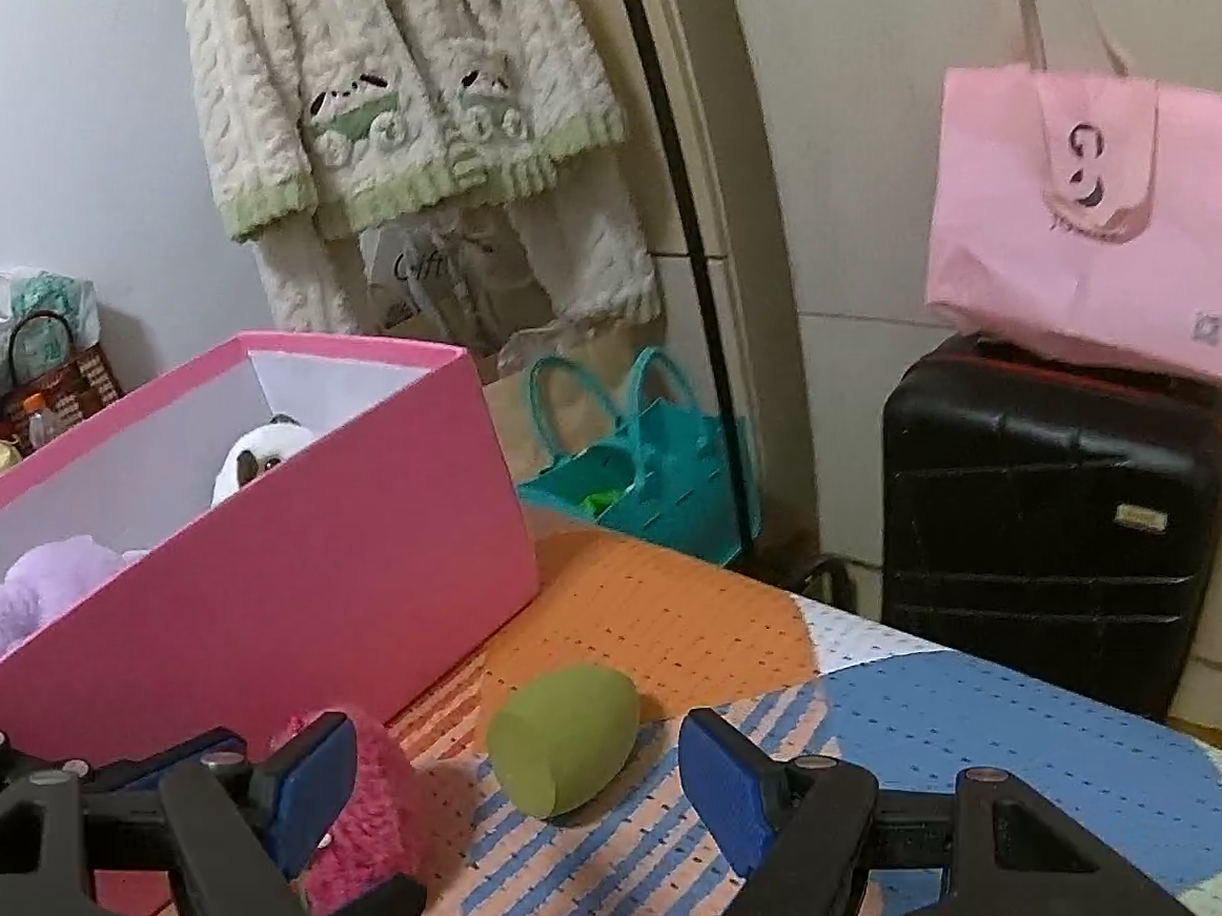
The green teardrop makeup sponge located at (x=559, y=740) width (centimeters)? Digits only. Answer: 5.0
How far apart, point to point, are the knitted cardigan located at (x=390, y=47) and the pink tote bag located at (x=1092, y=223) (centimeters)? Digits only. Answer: 81.8
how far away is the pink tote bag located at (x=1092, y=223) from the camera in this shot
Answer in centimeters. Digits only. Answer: 50.2
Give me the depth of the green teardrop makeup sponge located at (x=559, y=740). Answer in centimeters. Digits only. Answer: 21.8
